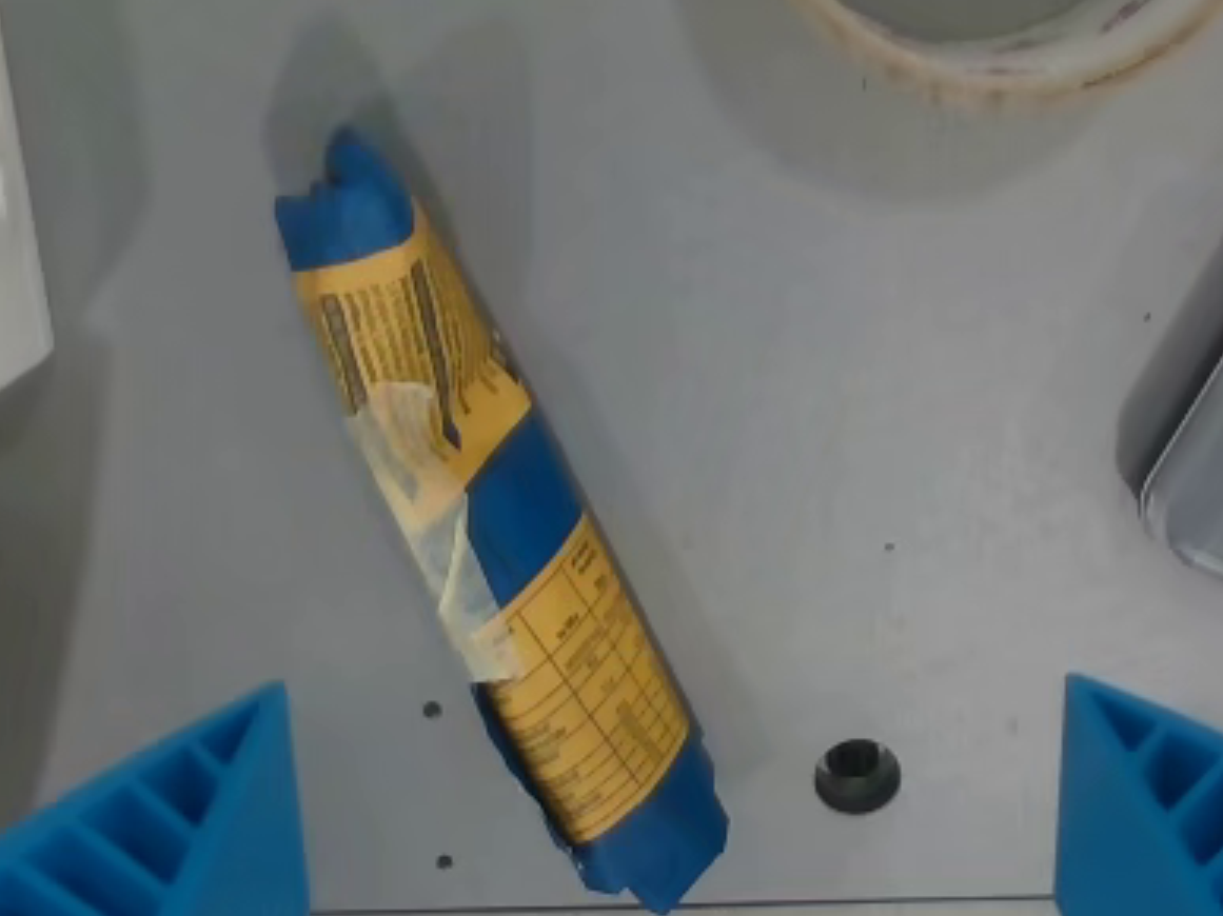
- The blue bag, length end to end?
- approximately 14.9 cm
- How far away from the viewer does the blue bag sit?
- approximately 34.2 cm
